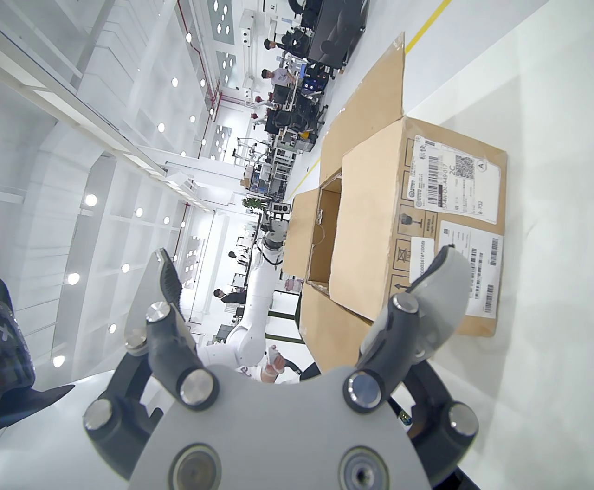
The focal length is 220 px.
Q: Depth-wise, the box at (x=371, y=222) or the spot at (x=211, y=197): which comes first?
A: the box at (x=371, y=222)
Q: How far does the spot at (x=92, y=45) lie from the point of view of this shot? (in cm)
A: about 351.5 centimeters
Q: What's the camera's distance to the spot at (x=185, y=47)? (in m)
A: about 5.296 meters
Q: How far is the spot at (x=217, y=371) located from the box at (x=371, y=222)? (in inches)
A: about 9.6 inches
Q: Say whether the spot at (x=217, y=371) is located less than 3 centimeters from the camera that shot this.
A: no
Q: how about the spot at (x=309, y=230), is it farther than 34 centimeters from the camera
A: yes
